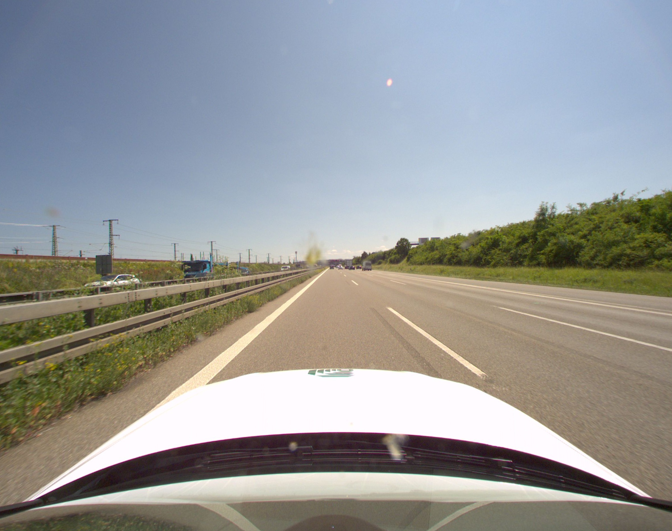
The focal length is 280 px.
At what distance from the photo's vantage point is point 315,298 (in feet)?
42.4

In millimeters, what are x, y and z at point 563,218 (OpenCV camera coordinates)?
(25133, -5135, 31725)

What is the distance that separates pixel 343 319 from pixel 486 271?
30.0m

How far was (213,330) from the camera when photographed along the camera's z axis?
250 inches

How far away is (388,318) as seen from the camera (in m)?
7.96

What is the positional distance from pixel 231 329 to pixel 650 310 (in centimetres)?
1247

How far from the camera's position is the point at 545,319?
295 inches

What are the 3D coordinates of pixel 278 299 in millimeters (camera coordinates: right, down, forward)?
(-2720, 1554, 12912)

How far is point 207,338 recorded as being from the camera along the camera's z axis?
19.3 feet

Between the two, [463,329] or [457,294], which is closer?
[463,329]

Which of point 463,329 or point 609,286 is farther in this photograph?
point 609,286

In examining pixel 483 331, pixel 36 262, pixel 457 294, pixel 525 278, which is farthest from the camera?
pixel 36 262

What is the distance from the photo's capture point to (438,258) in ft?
184

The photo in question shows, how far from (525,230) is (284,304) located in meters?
35.4

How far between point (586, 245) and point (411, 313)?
2652 centimetres

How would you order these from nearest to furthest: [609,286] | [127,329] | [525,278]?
[127,329] → [609,286] → [525,278]

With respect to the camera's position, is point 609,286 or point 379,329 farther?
point 609,286

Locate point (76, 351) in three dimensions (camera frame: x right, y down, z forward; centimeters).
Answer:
(-320, 104, 331)

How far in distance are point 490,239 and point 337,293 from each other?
32.5 metres

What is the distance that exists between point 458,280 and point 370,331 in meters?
21.9

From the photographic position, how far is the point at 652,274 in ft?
55.8

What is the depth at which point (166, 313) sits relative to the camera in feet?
17.5

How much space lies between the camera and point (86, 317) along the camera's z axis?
4076 mm
